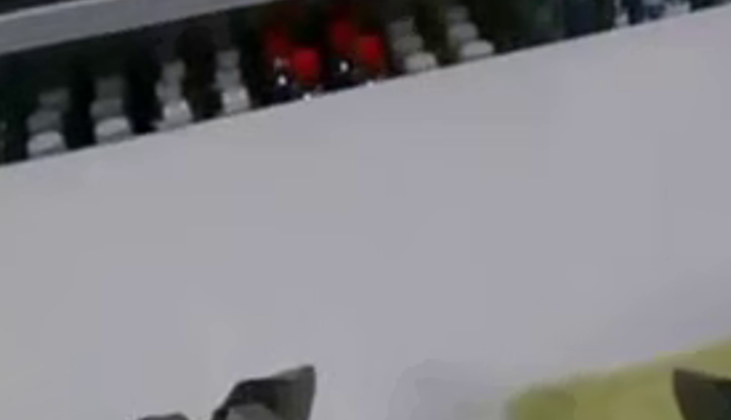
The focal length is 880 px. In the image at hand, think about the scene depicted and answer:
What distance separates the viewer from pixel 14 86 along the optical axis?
3.721 feet

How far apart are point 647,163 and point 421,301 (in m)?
0.13

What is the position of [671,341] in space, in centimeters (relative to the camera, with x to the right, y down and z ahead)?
(10.1, 4.3, 28.3)

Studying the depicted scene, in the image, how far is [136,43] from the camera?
1170 mm

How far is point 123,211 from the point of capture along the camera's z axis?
404mm

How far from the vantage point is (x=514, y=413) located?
267 millimetres

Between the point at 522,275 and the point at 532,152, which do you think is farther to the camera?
the point at 532,152

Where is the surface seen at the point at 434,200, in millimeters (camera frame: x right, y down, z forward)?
(30, -4, 375)

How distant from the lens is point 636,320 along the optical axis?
0.29 metres

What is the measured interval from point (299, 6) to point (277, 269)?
0.82m

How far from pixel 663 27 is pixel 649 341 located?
262 mm

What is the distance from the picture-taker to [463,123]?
1.402ft

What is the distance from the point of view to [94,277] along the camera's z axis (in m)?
0.36

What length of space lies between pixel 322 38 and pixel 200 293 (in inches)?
30.57

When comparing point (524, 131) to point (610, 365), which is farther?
point (524, 131)

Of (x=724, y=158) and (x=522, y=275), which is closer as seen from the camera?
(x=522, y=275)

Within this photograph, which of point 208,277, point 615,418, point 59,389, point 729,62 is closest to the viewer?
point 615,418

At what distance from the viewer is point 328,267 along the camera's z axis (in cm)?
34.6

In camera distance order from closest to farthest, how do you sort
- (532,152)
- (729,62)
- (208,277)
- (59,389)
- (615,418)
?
(615,418)
(59,389)
(208,277)
(532,152)
(729,62)

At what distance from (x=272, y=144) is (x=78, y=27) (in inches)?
22.52

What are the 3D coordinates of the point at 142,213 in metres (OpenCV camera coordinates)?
(-0.098, 0.001, 0.399)

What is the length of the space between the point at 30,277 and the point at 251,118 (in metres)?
0.14

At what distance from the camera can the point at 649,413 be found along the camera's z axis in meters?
0.26
